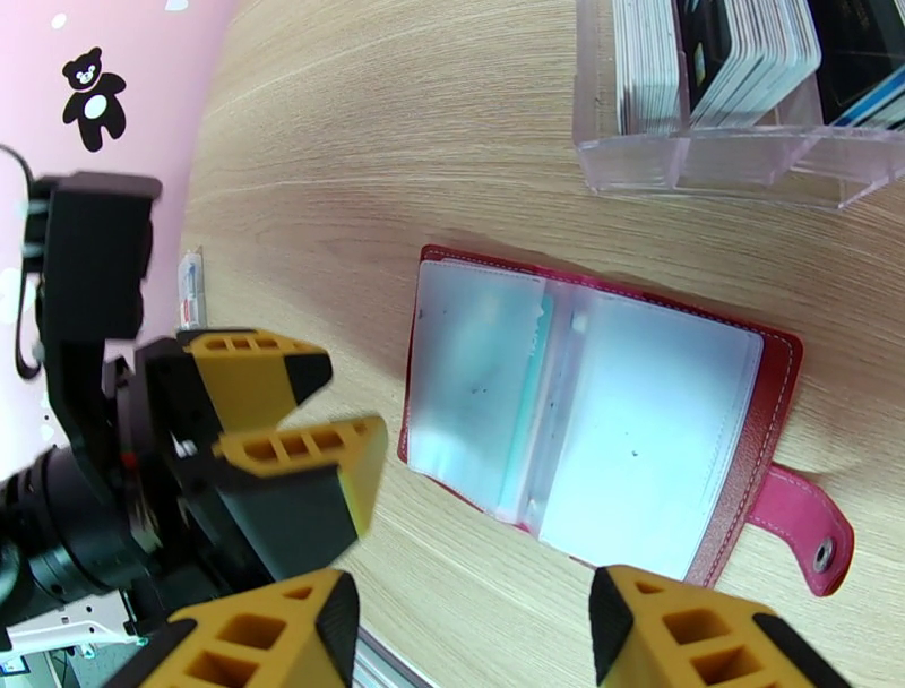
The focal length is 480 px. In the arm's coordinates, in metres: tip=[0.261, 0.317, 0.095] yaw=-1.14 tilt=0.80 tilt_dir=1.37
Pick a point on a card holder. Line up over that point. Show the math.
Card holder: at (586, 410)
Where the gripper would land: (625, 490)
Gap right in the image ≈ -0.016 m
Gap up in the image ≈ 0.027 m
Image right, in the arm's axes = (cos(yaw), sin(yaw)) = (cos(-1.14), sin(-1.14)) = (0.418, -0.909)
Image up, in the arm's axes = (-sin(yaw), cos(yaw)) = (0.909, 0.418)
Move = gap right * image right + gap up * image up = -0.016 * (0.418, -0.909) + 0.027 * (0.909, 0.418) = (0.018, 0.026) m
Target = tip + move = (0.261, 0.317) + (0.018, 0.026) = (0.279, 0.343) m
Length of the move = sqrt(0.018^2 + 0.026^2) = 0.032 m
Lined up already (within 0.02 m)? 0.032 >= 0.02, so no
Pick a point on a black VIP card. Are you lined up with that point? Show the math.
Black VIP card: at (705, 23)
Where the gripper would land: (625, 490)
Gap right in the image ≈ 0.047 m
Gap up in the image ≈ 0.121 m
Image right, in the arm's axes = (cos(yaw), sin(yaw)) = (cos(-1.14), sin(-1.14)) = (0.418, -0.909)
Image up, in the arm's axes = (-sin(yaw), cos(yaw)) = (0.909, 0.418)
Move = gap right * image right + gap up * image up = 0.047 * (0.418, -0.909) + 0.121 * (0.909, 0.418) = (0.130, 0.008) m
Target = tip + move = (0.261, 0.317) + (0.130, 0.008) = (0.391, 0.325) m
Length of the move = sqrt(0.130^2 + 0.008^2) = 0.130 m
Lined up (within 0.02 m)? 0.130 >= 0.02, so no
